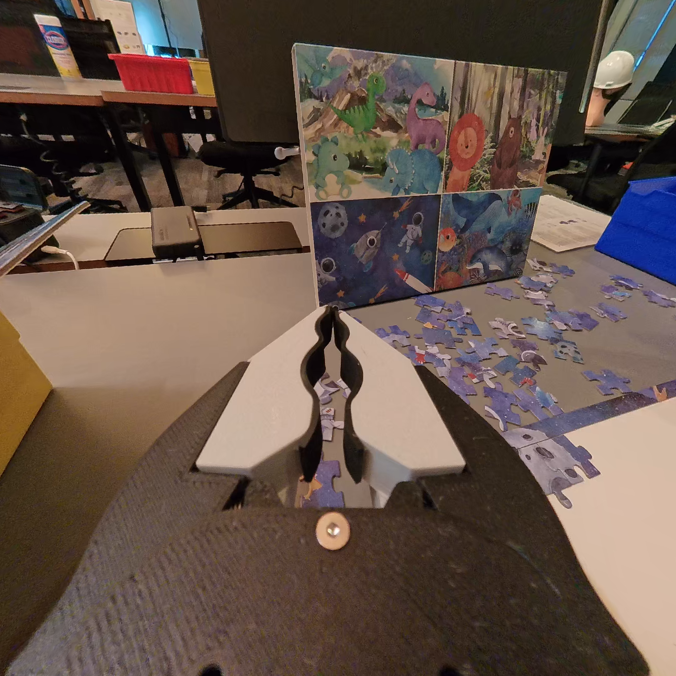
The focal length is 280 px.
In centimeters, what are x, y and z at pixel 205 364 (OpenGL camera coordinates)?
(-11.7, -2.3, -25.1)

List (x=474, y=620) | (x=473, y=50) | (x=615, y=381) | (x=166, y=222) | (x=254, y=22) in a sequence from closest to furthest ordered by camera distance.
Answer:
(x=474, y=620) → (x=254, y=22) → (x=615, y=381) → (x=473, y=50) → (x=166, y=222)

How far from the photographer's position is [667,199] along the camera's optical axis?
391 millimetres

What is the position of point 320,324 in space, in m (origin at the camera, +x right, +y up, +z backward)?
(-0.007, 0.006, -0.119)

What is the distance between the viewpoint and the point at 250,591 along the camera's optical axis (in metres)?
0.043

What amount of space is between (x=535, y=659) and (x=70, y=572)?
0.696 ft

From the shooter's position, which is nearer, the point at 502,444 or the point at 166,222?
the point at 502,444

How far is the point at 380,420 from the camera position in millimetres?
76

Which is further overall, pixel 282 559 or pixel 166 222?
pixel 166 222

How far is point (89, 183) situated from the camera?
246.1 cm

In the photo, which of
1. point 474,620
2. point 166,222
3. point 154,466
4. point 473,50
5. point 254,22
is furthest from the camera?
point 166,222

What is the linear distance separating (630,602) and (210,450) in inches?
9.25

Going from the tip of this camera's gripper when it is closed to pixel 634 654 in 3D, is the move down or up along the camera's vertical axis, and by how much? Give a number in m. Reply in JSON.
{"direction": "down", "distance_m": 0.061}

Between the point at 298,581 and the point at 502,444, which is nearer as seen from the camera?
the point at 298,581

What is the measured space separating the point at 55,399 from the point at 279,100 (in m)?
0.305

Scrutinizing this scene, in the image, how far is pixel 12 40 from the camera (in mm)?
1419

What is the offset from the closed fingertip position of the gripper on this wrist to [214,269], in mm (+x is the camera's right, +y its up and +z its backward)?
(-157, 73, -210)

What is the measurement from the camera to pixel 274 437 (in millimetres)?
71

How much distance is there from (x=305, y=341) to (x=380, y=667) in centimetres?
8.3

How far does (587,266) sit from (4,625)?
0.669 metres

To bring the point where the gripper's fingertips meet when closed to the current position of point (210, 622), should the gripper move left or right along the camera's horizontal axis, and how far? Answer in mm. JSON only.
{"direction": "left", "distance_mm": 18}

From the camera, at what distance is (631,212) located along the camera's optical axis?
429mm

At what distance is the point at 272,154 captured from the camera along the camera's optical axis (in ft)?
6.041

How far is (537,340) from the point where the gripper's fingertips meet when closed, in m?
0.263

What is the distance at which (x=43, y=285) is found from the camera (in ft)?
1.032

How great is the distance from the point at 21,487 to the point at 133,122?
3.799m

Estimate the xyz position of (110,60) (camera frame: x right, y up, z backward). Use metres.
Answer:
(-1.488, 1.815, -1.854)
